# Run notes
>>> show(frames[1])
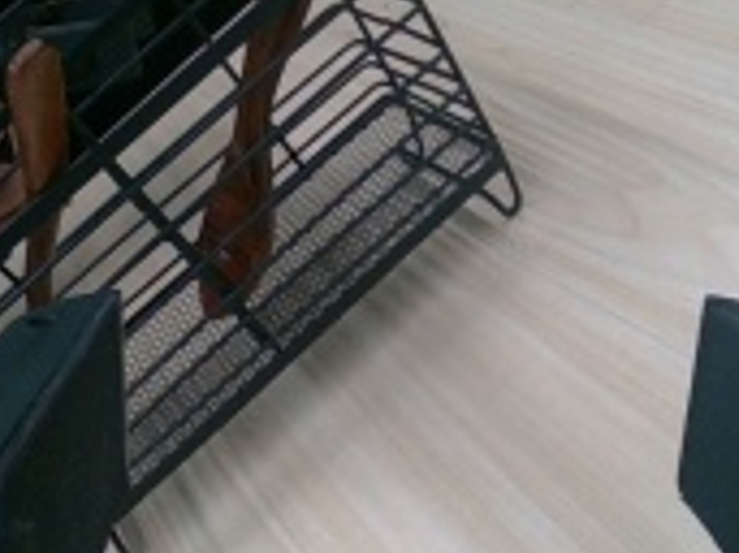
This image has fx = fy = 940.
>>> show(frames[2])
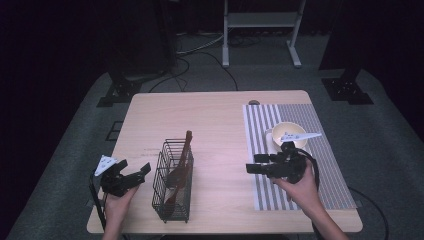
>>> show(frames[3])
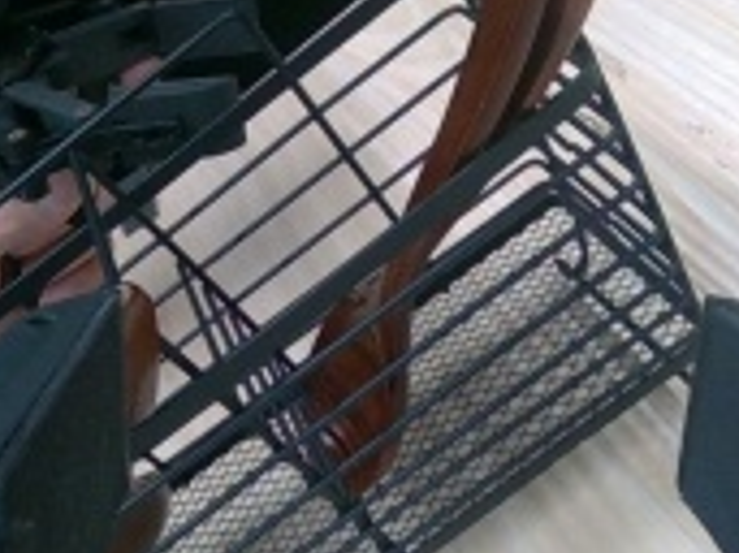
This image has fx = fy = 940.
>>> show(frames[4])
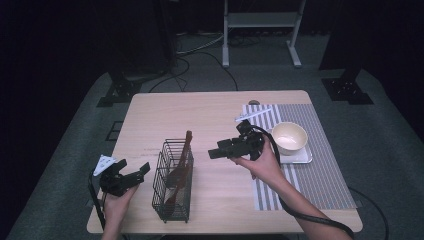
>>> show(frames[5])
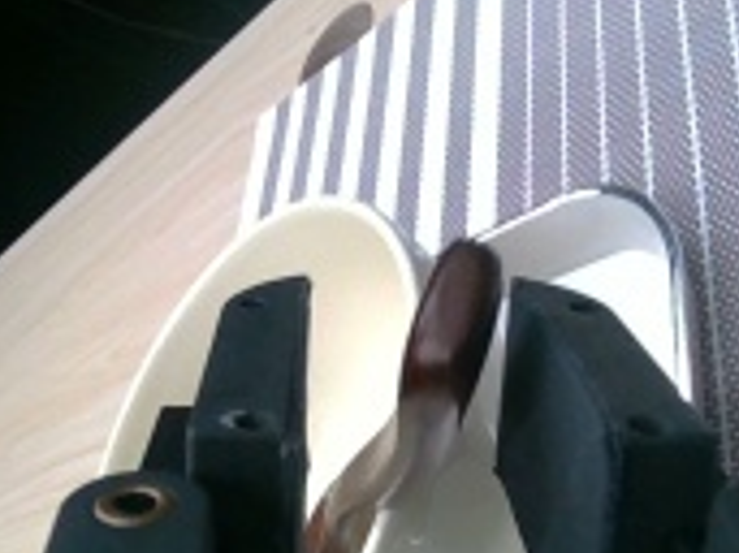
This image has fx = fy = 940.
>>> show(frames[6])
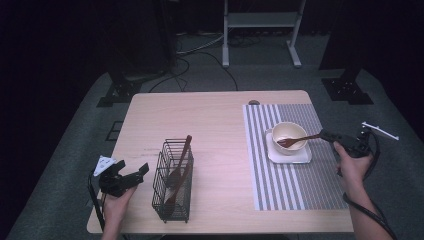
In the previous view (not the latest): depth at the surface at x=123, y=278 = 50 centimeters
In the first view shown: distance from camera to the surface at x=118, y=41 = 35 centimeters
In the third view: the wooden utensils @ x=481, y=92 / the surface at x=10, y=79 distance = 20 centimeters
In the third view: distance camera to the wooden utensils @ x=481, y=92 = 18 centimeters
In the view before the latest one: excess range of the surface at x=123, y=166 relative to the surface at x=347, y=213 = 39 centimeters
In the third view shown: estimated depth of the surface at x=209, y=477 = 35 centimeters
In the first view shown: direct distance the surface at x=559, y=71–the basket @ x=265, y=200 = 15 centimeters
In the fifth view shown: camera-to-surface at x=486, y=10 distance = 33 centimeters
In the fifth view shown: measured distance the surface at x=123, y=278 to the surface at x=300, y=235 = 30 centimeters
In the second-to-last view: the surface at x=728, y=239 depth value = 21 centimeters
